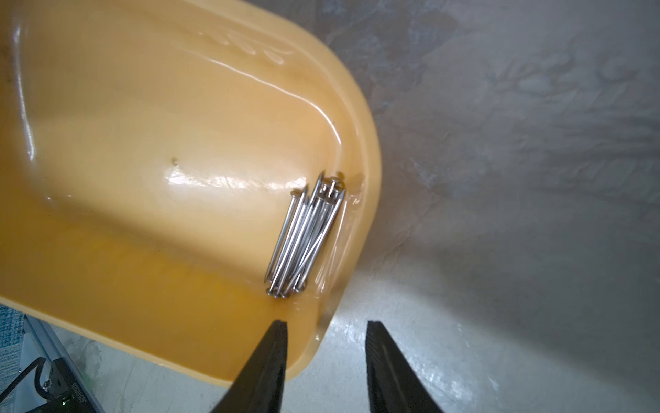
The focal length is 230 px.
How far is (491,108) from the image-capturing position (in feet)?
0.401

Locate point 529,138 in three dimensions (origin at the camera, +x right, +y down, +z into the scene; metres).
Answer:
(0.101, -0.030, 0.114)

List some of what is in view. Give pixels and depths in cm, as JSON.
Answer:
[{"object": "box", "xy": [142, 143], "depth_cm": 15.2}]

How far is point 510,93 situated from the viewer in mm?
118

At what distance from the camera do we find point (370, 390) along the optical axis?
0.091m

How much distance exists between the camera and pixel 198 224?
0.160m

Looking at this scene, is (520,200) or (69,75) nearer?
(520,200)

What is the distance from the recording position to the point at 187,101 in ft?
0.469

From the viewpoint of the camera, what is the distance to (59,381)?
1.185 feet

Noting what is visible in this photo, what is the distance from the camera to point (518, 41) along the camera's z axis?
0.118 meters

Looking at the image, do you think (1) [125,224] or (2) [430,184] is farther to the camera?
(1) [125,224]

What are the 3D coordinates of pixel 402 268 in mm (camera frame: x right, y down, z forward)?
(46, 37, 140)

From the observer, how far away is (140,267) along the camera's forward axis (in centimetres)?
15.4

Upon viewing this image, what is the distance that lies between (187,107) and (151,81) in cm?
2.5

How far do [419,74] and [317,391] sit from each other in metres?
0.207

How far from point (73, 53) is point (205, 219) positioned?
0.120 meters

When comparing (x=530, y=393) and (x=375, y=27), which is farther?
(x=375, y=27)

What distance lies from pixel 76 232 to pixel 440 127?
0.247 metres
